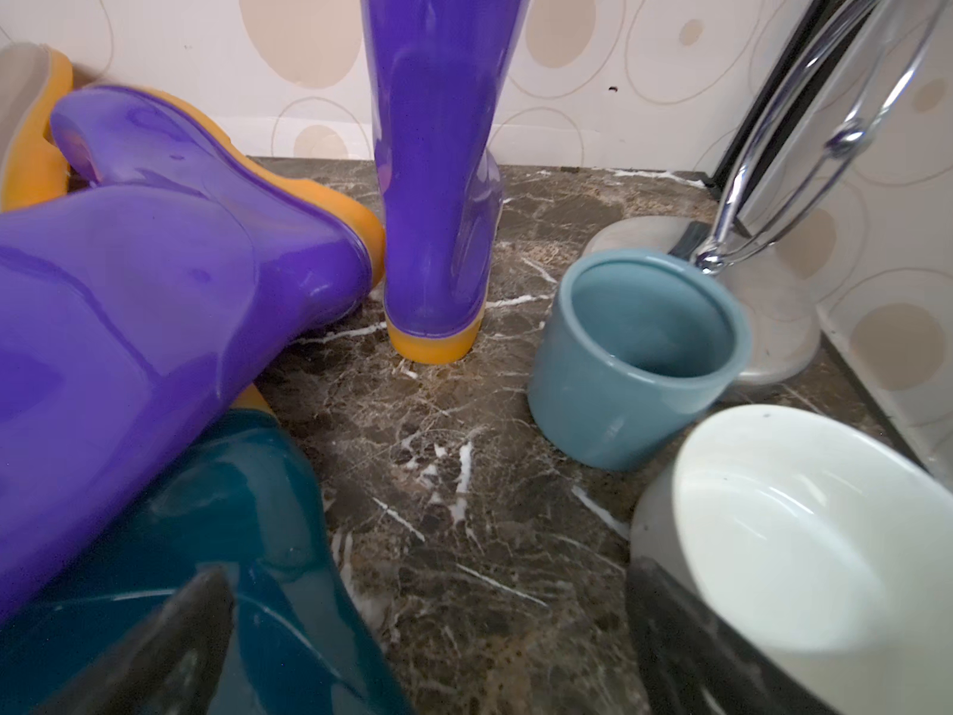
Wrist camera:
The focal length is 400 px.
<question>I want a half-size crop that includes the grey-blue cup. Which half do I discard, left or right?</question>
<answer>Left.</answer>
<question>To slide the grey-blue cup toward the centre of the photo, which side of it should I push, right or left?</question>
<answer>Right.</answer>
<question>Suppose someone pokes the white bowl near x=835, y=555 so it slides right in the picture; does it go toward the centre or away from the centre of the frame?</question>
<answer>Away from the centre.</answer>
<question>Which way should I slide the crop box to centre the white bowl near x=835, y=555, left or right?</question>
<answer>Right.</answer>
